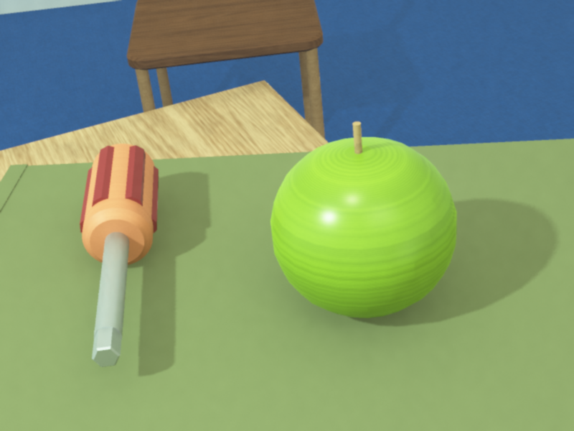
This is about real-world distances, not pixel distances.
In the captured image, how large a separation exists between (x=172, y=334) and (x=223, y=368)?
0.086 feet

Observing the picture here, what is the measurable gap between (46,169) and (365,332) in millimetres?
186

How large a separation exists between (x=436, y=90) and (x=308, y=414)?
266.4 centimetres

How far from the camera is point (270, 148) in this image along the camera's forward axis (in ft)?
3.52

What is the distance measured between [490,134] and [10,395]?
242.2 centimetres

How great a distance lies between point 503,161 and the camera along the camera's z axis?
0.40 metres

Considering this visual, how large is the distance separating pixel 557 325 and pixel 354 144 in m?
0.09

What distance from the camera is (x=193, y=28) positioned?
224.5 cm

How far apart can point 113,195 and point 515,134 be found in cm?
237.0

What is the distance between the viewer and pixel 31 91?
3161mm

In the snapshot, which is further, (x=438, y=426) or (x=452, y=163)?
(x=452, y=163)

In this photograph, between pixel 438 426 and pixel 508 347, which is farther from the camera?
pixel 508 347

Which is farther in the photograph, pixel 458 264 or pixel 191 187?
pixel 191 187

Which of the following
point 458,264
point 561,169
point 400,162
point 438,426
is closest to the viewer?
point 438,426

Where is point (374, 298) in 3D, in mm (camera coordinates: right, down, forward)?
(27, 26, 300)

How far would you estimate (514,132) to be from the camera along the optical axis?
2.63 meters

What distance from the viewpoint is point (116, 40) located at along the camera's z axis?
346.1cm

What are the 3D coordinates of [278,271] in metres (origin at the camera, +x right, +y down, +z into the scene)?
(-0.003, 0.020, 0.352)

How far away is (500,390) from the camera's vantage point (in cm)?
29.1

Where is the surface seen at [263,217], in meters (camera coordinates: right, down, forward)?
(-0.009, 0.001, 0.384)

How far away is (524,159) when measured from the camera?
0.40 meters

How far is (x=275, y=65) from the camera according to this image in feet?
10.32

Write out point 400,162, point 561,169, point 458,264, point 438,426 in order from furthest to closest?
1. point 561,169
2. point 458,264
3. point 400,162
4. point 438,426
